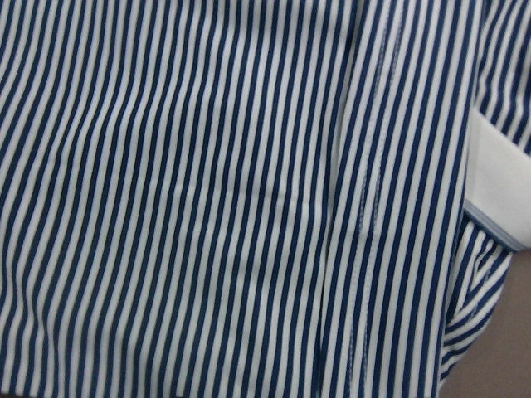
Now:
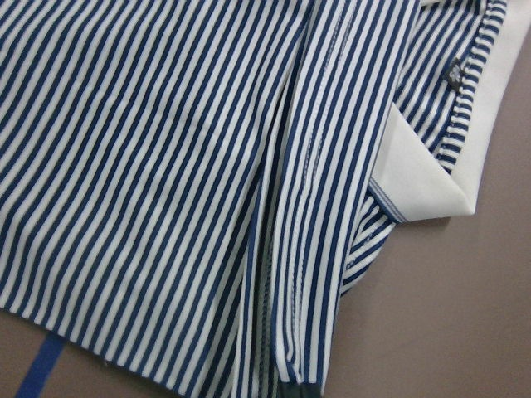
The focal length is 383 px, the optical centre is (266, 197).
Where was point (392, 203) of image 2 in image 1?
[505, 232]
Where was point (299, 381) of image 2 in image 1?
out of view
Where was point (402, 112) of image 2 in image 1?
[495, 123]
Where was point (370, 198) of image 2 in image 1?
[481, 232]
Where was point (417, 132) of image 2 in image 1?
[518, 143]
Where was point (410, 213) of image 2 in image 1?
[527, 239]
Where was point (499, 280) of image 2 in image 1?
out of view
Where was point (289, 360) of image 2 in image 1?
out of view
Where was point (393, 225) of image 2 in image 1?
[511, 255]
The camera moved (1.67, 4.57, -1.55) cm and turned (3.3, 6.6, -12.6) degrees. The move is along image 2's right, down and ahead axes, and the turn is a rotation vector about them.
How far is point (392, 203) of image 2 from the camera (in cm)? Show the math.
Same point in image 1: (505, 232)
Lens distortion: small
With the camera's turn undone = (505, 232) rotated by (-3.3, -6.6, 12.6) degrees = (435, 296)
Shift in y = 296 − 203 = 93 px
Pixels from centre = 296 − 197 = 99 px
Depth = (focal length × move down − pixels from centre × move ahead) ÷ shift = (383 × 4.57 − 99 × (-1.55)) ÷ 93 = (1750.31 − (-153.45)) ÷ 93 = 1903.76 ÷ 93 = 20.5 cm
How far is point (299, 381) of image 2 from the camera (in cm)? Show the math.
Same point in image 1: out of view, so can't triangulate
Depth ≈ 15.2 cm
